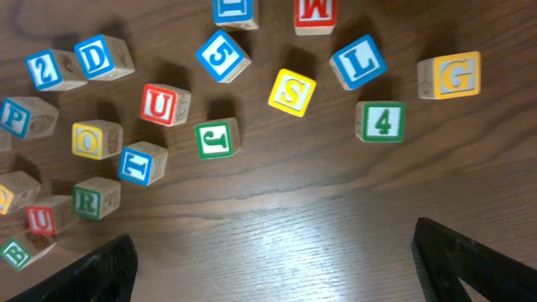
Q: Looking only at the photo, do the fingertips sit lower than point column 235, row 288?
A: no
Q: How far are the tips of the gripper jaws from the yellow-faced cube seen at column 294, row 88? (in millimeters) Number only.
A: 144
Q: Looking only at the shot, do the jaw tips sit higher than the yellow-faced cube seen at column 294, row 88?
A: no
